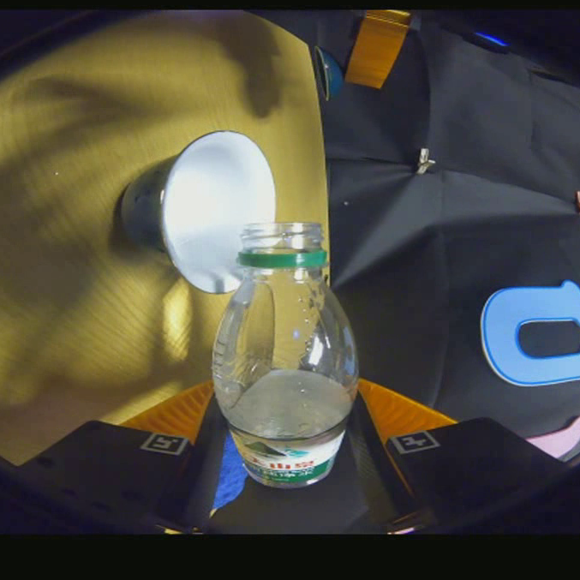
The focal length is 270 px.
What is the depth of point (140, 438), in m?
0.071
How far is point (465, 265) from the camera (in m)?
0.456
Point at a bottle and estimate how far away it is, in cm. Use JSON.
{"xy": [286, 348], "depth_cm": 9.9}
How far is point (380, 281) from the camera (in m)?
0.541
